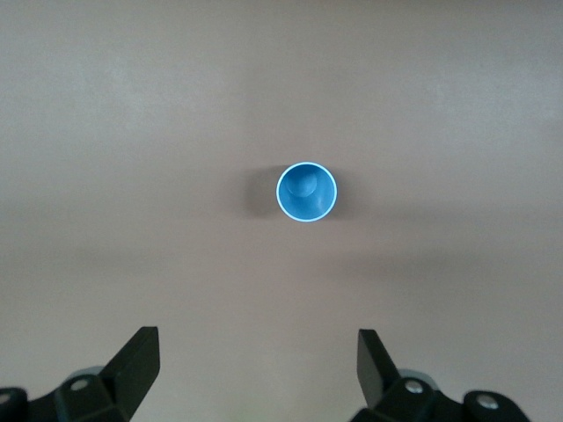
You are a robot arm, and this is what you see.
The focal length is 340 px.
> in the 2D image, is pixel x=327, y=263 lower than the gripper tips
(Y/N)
N
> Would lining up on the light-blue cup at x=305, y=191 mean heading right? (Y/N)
Y
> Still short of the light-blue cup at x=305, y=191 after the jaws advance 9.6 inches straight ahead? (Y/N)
Y
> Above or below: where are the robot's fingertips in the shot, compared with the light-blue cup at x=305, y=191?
below
